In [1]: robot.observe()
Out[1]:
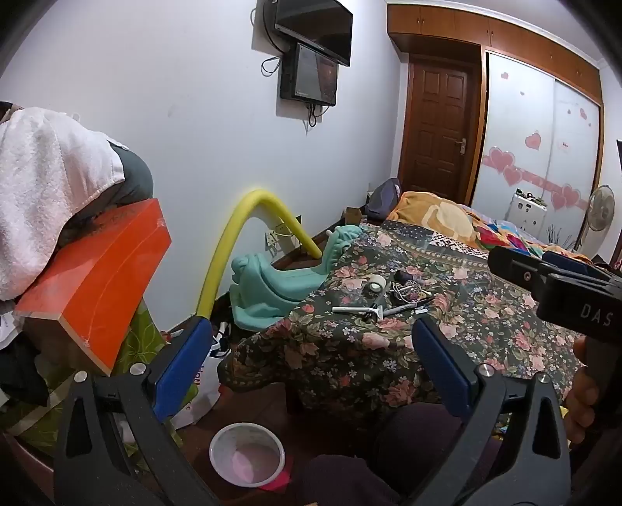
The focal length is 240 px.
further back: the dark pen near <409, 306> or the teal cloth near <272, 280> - The teal cloth
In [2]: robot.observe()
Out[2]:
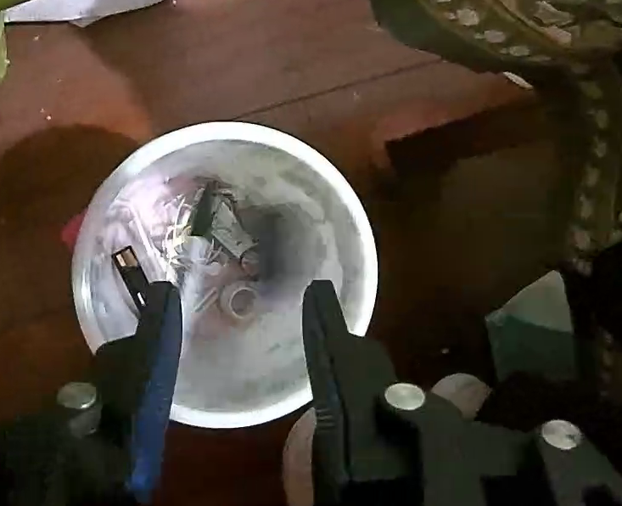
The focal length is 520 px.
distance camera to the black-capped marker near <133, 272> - 43.9 centimeters
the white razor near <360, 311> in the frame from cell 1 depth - 46.2 centimeters
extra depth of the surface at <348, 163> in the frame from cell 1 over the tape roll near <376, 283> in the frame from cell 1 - 127.4 centimeters
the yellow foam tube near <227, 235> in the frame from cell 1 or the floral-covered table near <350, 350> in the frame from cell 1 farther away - The yellow foam tube
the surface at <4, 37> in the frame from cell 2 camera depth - 38.1 centimeters
